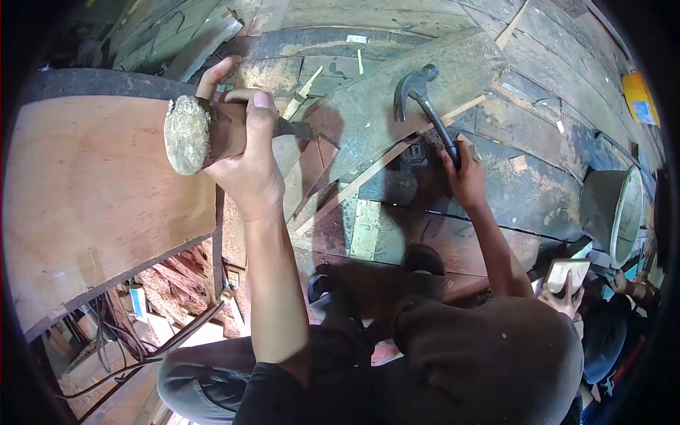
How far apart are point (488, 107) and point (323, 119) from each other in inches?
14.59

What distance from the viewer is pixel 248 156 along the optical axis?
0.147 meters

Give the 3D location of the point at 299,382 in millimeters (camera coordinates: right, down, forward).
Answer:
(-51, 221, 228)

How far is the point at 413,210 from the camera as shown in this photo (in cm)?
45.8

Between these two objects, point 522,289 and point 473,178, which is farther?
point 473,178

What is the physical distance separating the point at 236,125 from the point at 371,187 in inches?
14.32

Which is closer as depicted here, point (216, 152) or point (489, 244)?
point (216, 152)

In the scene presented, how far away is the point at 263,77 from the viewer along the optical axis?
1.433 ft

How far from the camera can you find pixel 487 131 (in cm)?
37.6

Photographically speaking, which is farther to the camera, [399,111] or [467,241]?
[467,241]

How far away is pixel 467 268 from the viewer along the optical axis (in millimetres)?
471

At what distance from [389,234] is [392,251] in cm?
4.3

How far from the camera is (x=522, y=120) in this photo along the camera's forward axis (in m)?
0.338

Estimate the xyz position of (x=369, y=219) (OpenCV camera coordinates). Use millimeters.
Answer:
(70, 4, 481)

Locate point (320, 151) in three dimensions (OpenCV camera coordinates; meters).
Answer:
(-0.028, -0.113, 0.363)

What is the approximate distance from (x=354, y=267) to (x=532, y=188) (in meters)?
0.505

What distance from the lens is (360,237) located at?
497 mm

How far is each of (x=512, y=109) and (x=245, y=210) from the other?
57.7 cm

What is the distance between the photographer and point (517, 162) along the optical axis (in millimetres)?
367

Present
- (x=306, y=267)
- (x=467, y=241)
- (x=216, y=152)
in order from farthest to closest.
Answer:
(x=306, y=267) → (x=467, y=241) → (x=216, y=152)

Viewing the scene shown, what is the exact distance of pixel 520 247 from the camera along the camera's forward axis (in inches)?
16.61

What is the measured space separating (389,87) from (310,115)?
152mm

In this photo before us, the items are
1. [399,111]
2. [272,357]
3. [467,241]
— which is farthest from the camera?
[467,241]
